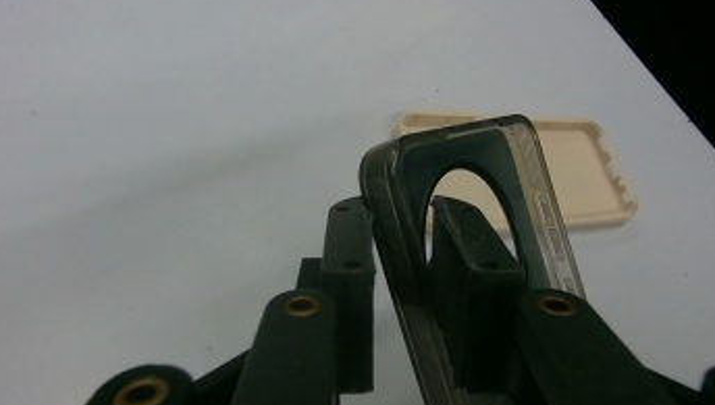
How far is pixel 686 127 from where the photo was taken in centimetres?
37.9

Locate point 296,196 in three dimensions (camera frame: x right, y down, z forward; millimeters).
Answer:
(-33, -3, 243)

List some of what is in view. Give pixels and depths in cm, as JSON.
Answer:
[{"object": "case wall", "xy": [464, 163], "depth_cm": 11.5}]

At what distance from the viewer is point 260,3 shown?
0.965 ft

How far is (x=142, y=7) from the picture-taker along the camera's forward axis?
0.264 metres

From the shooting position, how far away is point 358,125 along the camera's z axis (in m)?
0.276

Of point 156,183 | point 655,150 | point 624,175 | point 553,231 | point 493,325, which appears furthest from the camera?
point 655,150

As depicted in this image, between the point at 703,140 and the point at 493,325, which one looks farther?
the point at 703,140

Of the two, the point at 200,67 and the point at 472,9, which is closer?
the point at 200,67

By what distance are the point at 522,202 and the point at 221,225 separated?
15.3cm

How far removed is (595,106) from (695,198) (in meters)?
0.103

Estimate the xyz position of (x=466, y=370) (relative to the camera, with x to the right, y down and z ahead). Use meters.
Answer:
(0.020, 0.030, 0.080)

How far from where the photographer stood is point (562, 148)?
31.8 cm

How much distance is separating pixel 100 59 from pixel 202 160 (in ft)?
0.262

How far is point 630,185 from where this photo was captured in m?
0.315

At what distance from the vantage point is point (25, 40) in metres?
0.232

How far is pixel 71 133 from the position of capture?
0.718ft

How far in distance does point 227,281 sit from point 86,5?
0.587 ft
